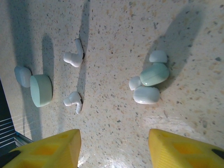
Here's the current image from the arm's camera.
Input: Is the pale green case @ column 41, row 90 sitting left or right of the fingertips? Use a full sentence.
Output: To reach the pale green case @ column 41, row 90, the hand has to go left.
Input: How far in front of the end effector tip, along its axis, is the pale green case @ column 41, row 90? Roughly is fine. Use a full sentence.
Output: The forward offset of the pale green case @ column 41, row 90 from the gripper's fingertips along the tool axis is 13 centimeters.
